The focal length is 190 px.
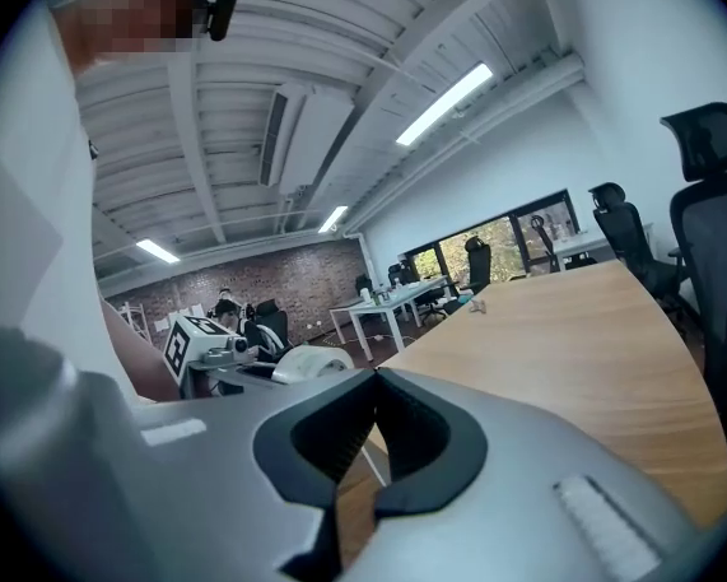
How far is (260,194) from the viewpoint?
2857 millimetres

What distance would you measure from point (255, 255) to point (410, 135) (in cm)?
396.7

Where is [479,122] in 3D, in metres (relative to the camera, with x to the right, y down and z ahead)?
(1.350, -1.990, 1.573)

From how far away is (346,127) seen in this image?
1791mm

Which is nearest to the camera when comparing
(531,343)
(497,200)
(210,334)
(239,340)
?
(210,334)

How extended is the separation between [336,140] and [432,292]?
8.833 feet

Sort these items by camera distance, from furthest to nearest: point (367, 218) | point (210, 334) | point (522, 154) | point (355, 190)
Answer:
1. point (367, 218)
2. point (355, 190)
3. point (522, 154)
4. point (210, 334)

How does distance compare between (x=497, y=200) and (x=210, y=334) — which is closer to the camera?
(x=210, y=334)

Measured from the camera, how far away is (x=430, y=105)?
1.254m

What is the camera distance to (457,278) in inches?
143.19

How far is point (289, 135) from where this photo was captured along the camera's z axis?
1.592m

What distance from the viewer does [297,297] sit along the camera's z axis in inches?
176.52

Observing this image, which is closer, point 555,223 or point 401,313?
point 555,223

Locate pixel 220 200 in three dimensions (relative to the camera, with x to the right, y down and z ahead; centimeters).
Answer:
(-230.8, -139.8, 254.2)

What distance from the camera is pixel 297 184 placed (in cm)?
246.3

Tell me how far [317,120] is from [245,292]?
3.732 meters

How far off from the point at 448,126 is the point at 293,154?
2.351 metres

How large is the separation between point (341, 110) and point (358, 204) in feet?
10.406

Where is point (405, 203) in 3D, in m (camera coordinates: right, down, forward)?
(0.888, -1.884, 3.819)

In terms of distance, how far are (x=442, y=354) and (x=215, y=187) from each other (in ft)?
10.977

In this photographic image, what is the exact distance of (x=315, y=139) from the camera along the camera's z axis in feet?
5.609

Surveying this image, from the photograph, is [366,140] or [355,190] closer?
[366,140]

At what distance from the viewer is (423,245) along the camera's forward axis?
3872mm
